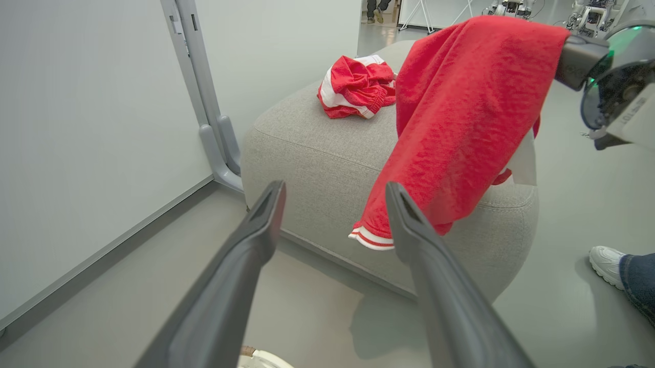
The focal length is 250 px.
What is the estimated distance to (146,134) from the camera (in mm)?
564

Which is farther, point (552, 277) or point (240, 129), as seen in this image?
point (240, 129)

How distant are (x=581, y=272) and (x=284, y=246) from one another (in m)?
0.774

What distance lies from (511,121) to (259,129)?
0.422 meters

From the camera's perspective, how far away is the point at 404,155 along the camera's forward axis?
238 mm

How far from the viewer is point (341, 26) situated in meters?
1.165

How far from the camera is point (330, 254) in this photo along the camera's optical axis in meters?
0.519

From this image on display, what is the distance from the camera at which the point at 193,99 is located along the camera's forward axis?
2.116ft

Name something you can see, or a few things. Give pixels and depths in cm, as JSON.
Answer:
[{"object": "seat", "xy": [318, 147], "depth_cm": 44.2}]

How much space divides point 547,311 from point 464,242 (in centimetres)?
40.1

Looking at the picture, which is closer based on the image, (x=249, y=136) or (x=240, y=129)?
(x=249, y=136)

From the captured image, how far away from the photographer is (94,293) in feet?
1.763

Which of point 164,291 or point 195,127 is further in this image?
point 195,127

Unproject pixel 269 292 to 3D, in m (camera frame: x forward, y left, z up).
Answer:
(0.565, 0.134, -0.267)

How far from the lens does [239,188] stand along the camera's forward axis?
0.737 meters

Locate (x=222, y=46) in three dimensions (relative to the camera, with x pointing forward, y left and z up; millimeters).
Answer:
(666, 288, 353)

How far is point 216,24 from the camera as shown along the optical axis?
2.070 ft

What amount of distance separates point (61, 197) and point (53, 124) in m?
0.141
